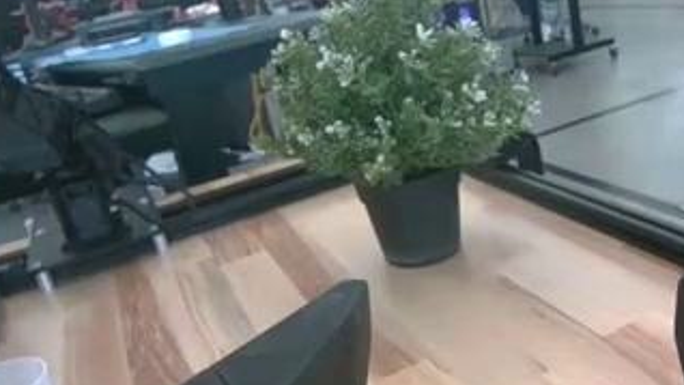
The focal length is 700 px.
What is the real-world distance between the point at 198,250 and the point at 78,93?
1.968 feet

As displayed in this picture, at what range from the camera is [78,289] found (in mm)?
688

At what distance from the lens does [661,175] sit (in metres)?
2.735

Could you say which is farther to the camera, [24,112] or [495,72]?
[24,112]

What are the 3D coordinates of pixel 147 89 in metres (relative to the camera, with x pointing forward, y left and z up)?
(1.127, 0.291, 0.159)

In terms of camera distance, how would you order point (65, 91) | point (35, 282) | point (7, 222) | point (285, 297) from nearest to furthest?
1. point (285, 297)
2. point (35, 282)
3. point (7, 222)
4. point (65, 91)

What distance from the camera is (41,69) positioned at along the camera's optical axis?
4.270ft

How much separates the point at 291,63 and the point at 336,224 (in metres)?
0.216

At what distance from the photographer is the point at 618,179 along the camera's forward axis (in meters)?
2.794

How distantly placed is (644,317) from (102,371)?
377 millimetres

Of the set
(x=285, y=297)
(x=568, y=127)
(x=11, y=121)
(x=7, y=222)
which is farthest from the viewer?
(x=568, y=127)

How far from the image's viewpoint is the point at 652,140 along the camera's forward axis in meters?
3.119

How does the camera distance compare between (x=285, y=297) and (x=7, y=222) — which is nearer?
(x=285, y=297)

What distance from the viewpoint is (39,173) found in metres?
0.703

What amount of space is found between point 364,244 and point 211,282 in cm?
13.5

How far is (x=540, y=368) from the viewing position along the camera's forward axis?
394mm

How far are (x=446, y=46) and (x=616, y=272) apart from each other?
201 millimetres

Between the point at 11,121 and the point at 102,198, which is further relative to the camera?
the point at 102,198

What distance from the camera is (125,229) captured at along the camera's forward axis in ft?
2.445

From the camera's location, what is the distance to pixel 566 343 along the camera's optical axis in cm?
41.2

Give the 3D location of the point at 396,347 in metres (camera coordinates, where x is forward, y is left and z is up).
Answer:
(0.458, -0.037, -0.101)

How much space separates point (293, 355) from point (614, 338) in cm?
37.0

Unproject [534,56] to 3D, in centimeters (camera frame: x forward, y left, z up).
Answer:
(485.7, -138.8, 97.6)
